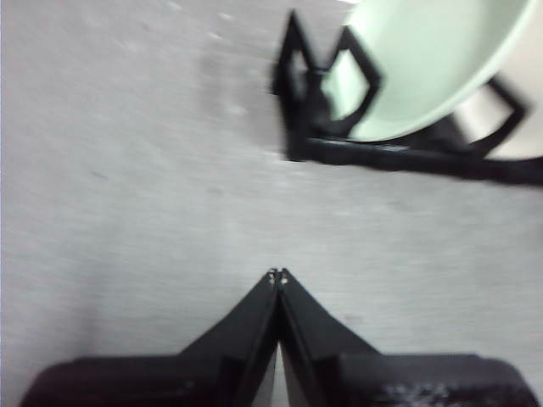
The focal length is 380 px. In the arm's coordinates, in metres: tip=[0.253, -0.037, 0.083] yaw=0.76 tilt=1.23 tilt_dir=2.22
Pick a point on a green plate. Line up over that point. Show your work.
Green plate: at (424, 64)
Where the gripper would land: (228, 381)
Gap right in the image ≈ 0.118 m
Gap up in the image ≈ 0.226 m
Image right, in the arm's axes = (cos(yaw), sin(yaw)) = (cos(0.76), sin(0.76)) = (0.725, 0.689)
Image up, in the arm's axes = (-sin(yaw), cos(yaw)) = (-0.689, 0.725)
Move = gap right × image right + gap up × image up = 0.118 × (0.725, 0.689) + 0.226 × (-0.689, 0.725) = (-0.070, 0.245) m
Goal = tip + move = (0.253, -0.037) + (-0.070, 0.245) = (0.183, 0.208) m
Distance to move = √((-0.070)² + 0.245²) = 0.255 m
Already lined up (within 0.02 m)? 0.255 ≥ 0.02, so no
